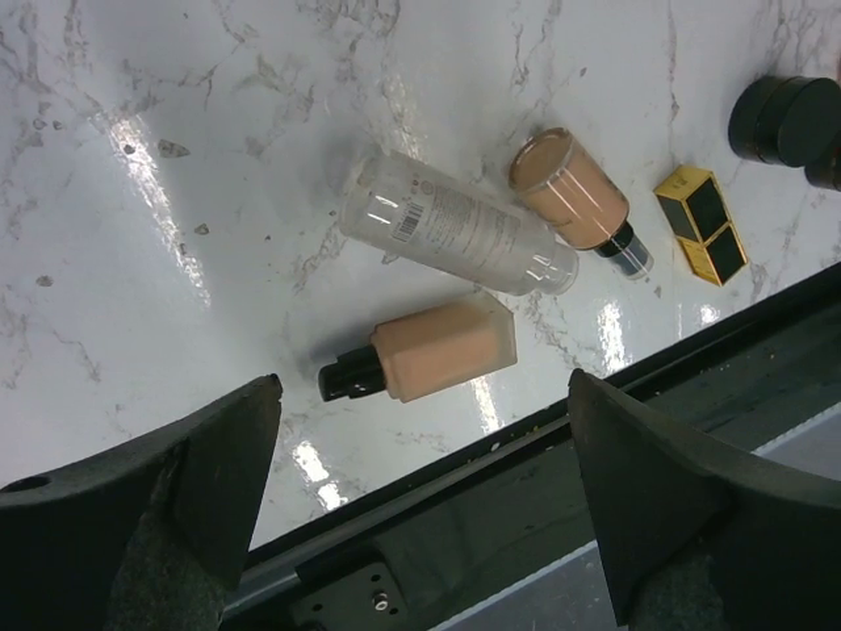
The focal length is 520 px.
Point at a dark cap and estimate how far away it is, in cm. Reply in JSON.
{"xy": [358, 375], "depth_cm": 24.8}
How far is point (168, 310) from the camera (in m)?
0.229
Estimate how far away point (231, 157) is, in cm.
21.2
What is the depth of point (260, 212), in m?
0.225
